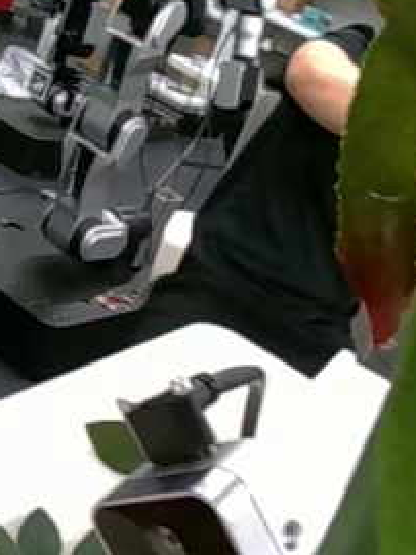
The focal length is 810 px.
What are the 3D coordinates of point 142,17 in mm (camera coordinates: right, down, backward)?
(-182, -721, -2238)

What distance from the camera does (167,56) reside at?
2.337 m

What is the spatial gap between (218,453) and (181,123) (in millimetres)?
4940

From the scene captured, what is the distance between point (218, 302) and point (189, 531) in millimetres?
1270

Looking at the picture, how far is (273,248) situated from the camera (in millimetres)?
1408

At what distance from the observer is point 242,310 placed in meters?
1.429

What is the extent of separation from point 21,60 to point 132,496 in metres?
5.550

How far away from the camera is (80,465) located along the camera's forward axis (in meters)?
0.669

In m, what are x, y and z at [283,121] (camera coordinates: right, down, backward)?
(0.129, -0.266, -1.388)

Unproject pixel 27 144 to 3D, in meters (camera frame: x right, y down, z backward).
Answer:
(-0.825, -0.608, -3.666)

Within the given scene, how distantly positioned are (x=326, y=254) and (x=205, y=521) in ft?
4.151

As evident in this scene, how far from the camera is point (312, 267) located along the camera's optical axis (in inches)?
55.50

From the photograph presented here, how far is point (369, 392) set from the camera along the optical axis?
2.604 ft

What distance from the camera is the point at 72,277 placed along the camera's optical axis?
7.933 ft

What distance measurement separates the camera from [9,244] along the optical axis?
2.468 meters

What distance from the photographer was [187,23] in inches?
89.63
